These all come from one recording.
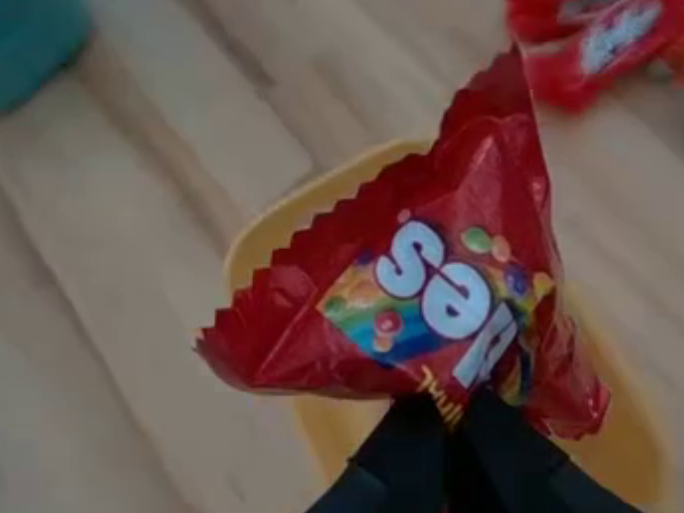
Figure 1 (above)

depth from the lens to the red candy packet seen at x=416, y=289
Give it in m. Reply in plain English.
Maybe 0.092 metres.
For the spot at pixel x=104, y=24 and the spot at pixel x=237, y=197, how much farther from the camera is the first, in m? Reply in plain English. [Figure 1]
0.060 metres, approximately.
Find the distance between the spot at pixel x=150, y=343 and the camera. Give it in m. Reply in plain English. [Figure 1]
Close to 0.296 metres.
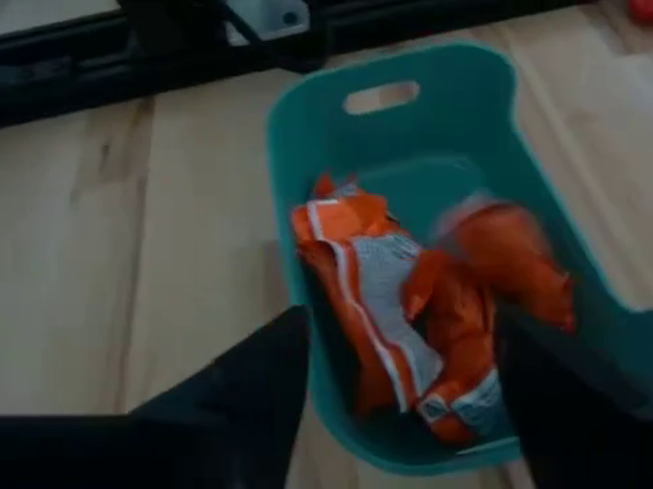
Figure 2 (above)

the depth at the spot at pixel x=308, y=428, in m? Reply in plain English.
0.176 metres from the camera.
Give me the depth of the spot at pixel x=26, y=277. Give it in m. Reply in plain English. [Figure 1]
I'd say 0.326 metres.
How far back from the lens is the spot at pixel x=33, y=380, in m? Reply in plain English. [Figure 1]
Somewhere near 0.305 metres.
